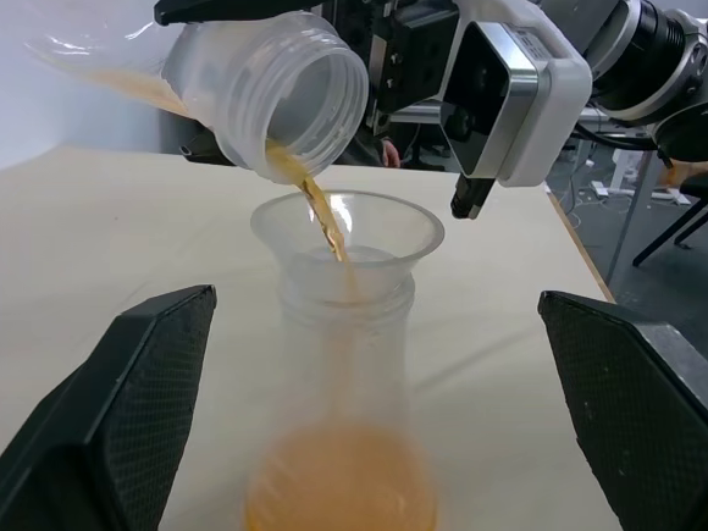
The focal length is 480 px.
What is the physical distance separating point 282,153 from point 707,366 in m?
0.13

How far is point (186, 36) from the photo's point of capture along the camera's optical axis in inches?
5.96

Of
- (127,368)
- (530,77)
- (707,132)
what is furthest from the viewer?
(707,132)

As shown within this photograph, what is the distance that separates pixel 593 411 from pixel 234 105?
12.5 cm

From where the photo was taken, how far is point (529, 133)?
142 mm

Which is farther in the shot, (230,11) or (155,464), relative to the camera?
(230,11)

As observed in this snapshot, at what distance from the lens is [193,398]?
8.5 cm

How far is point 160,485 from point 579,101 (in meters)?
0.14

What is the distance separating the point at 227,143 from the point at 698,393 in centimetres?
14.1

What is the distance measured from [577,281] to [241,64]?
39.5 centimetres

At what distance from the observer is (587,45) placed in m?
0.25

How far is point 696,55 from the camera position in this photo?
0.823 feet

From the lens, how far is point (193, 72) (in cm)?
15.0

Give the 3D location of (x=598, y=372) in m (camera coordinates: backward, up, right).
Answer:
(-0.079, -0.018, 0.040)

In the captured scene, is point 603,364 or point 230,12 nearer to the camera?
point 603,364

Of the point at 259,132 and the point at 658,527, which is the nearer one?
the point at 658,527

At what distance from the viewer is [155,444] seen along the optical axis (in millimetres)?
68

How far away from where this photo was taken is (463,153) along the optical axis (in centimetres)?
16.5

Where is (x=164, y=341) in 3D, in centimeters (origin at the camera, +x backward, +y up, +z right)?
(-7.2, -1.2, -2.9)

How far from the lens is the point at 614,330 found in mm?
75

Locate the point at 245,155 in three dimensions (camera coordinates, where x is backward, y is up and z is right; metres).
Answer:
(-0.156, 0.036, -0.035)

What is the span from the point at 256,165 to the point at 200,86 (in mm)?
30

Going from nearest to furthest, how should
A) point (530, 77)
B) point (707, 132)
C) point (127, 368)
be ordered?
point (127, 368)
point (530, 77)
point (707, 132)
